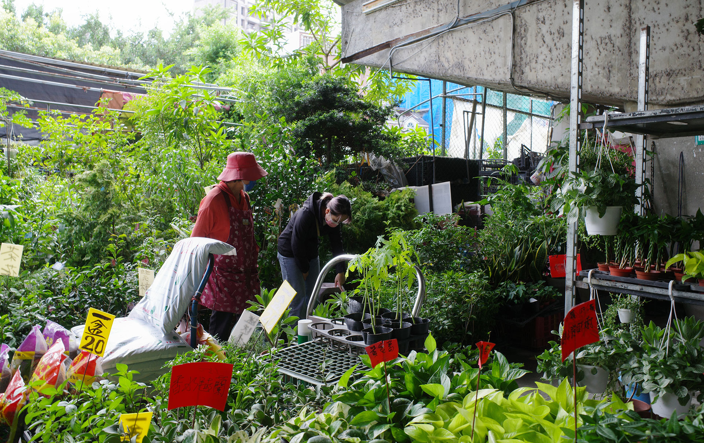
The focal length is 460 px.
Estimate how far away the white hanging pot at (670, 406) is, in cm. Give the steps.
Opposite edges: (649, 396), (691, 398)
True size ≈ 16.4 cm
Size in the image = √((691 − 649)² + (398 − 396)²) = 42 px
Depth = focal length × true size ÷ size in the image = 460 × 16.4 ÷ 42 = 179.6 cm
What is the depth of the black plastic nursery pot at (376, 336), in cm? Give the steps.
Opposite edges: (363, 338), (392, 329)
True size ≈ 10.6 cm
Size in the image = √((392 − 363)² + (338 − 329)²) = 30 px
Depth = focal length × true size ÷ size in the image = 460 × 10.6 ÷ 30 = 162.5 cm
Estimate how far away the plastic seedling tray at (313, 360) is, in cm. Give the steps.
Opposite edges: (275, 353), (361, 364)
True size ≈ 30.7 cm
Size in the image = √((361 − 275)² + (364 − 353)²) = 87 px
Depth = focal length × true size ÷ size in the image = 460 × 30.7 ÷ 87 = 162.3 cm
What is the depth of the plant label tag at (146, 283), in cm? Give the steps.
Opposite edges: (142, 268), (143, 296)
True size ≈ 15.9 cm
Size in the image = √((143 − 142)² + (296 − 268)²) = 28 px
Depth = focal length × true size ÷ size in the image = 460 × 15.9 ÷ 28 = 261.2 cm
